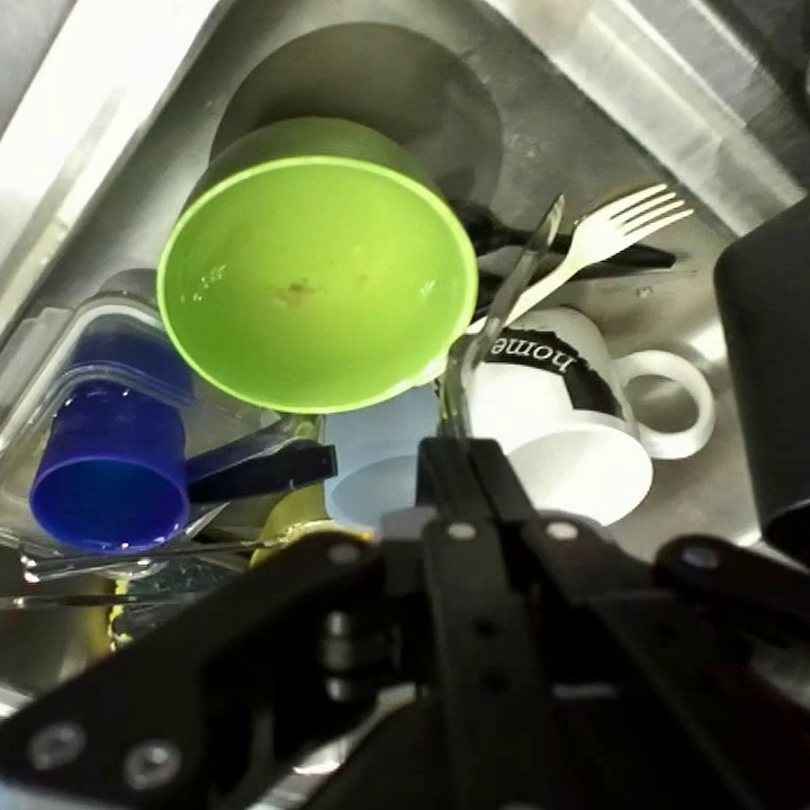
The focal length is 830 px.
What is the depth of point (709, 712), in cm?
8.2
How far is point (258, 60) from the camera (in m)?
0.378
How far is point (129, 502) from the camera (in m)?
0.453
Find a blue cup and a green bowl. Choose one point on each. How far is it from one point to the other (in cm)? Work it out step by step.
Blue cup: at (108, 487), depth ≈ 45.2 cm
Green bowl: at (318, 260), depth ≈ 41.1 cm
Gap in the image plane ≈ 16.4 cm
Depth gap = 45.2 - 41.1 = 4.1 cm
Total distance = √(gap in the image plane² + depth gap²) = √(16.4² + 4.1²) = 16.9 cm
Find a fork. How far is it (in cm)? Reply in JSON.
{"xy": [648, 209], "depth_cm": 43.0}
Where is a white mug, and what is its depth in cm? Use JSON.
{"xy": [548, 380], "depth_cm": 43.5}
